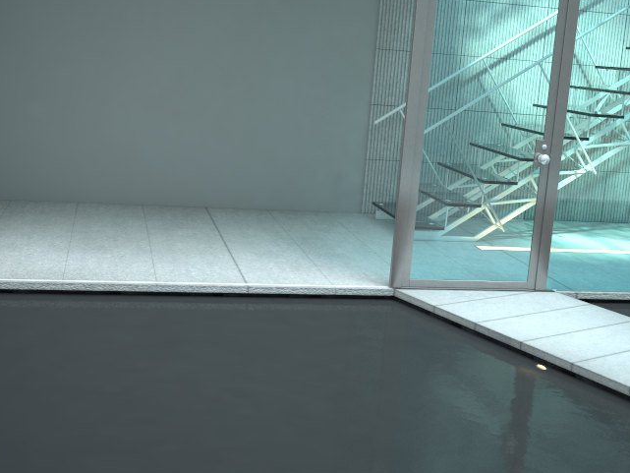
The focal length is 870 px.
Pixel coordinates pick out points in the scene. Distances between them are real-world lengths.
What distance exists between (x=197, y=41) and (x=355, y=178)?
1.52 m

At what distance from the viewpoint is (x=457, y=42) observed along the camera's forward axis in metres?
4.30

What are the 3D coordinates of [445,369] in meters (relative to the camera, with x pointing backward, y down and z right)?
(-3.60, 0.53, 0.53)

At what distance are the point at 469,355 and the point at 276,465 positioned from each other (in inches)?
53.8

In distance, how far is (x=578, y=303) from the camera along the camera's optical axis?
4527 mm

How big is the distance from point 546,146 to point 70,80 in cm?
319

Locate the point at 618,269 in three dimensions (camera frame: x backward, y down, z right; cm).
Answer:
(-479, 18, 164)

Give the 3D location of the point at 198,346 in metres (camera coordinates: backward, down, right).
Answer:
(-3.60, 0.45, -0.48)

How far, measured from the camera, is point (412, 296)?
4.39 m

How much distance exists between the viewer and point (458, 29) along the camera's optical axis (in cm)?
429

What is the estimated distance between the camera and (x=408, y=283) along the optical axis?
179 inches

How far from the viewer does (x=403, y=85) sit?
6.34 m

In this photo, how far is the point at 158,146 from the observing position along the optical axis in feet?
19.8

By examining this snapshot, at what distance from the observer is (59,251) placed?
4672mm

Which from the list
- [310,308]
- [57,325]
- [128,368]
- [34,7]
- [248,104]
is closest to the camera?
[128,368]

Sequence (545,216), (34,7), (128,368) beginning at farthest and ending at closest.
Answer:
(34,7), (545,216), (128,368)

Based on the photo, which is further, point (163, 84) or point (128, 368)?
point (163, 84)

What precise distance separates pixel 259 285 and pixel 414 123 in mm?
1115

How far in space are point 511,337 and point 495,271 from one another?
73 centimetres

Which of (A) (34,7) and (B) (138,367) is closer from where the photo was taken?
(B) (138,367)

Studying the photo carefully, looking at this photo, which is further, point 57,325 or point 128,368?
point 57,325

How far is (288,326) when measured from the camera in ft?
13.0

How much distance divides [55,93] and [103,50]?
438 mm
